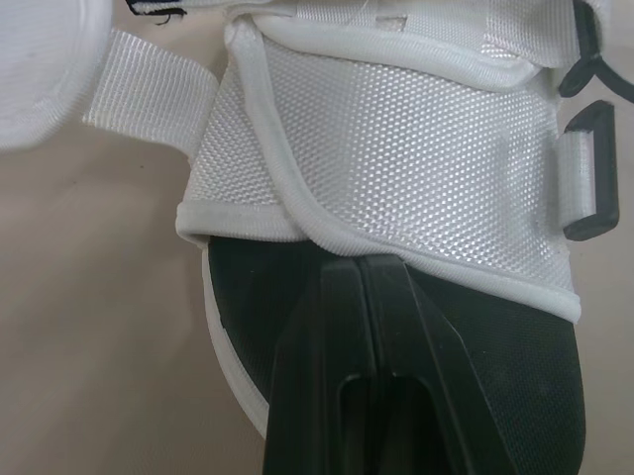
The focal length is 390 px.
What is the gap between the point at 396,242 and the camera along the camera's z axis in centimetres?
8.9

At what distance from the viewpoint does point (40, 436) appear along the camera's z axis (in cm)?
9.1

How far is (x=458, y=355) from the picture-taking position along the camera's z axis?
0.198 feet

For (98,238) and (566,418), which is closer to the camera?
(566,418)

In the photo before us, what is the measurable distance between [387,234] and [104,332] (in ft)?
0.259

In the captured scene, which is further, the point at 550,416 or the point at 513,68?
the point at 513,68

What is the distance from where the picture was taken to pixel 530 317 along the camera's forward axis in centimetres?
9.6

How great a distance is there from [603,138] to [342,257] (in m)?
0.079

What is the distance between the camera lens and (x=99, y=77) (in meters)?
0.096

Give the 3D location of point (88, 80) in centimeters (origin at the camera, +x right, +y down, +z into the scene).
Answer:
(-5.6, -3.8, 9.4)

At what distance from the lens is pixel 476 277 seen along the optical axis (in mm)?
93

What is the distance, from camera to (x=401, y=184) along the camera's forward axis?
9.5 cm

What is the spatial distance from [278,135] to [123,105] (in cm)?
4.3

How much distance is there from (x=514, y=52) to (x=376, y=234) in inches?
3.04

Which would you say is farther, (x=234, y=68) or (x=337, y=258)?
(x=234, y=68)

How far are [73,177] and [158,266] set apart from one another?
0.046m

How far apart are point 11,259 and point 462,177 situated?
0.128 metres

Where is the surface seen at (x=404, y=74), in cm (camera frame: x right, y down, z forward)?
(2.4, -4.5, 10.6)

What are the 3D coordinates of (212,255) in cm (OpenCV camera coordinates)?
(-2.7, 0.5, 9.9)

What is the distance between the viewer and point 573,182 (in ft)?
0.339

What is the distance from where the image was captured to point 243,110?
0.106 metres
